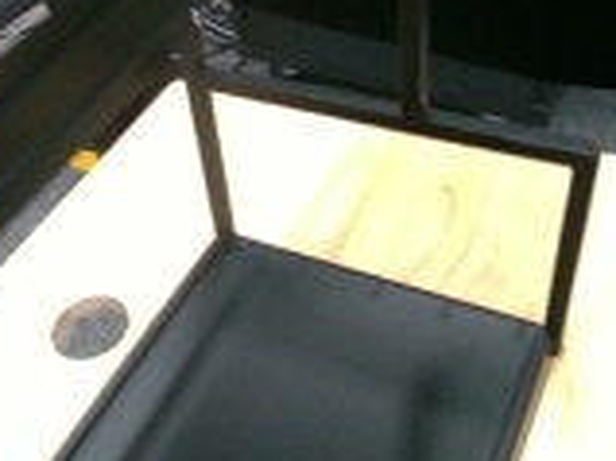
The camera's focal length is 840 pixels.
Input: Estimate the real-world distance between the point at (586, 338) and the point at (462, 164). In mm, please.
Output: My estimate is 129 millimeters.
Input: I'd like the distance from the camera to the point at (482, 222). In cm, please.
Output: Maybe 46.8 centimeters.
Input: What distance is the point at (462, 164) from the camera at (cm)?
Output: About 50.2 centimeters from the camera.
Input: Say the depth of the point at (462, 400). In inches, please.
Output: Looks like 15.3 inches.
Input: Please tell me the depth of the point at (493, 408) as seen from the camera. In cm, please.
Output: Estimated at 38.5 centimeters.
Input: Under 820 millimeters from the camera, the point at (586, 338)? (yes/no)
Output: Yes.
